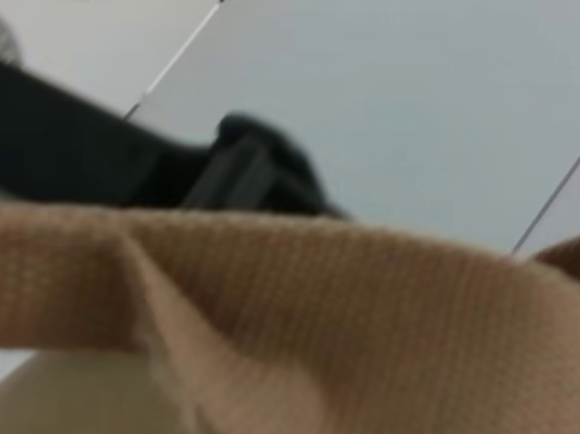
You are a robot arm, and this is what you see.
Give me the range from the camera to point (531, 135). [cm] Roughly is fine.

64 cm.

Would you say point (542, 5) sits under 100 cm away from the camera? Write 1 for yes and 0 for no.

1

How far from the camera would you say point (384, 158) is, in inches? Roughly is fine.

27 in.

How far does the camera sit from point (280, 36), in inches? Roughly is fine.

31 in.

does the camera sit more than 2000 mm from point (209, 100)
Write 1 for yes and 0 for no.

0

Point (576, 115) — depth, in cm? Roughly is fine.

64 cm.

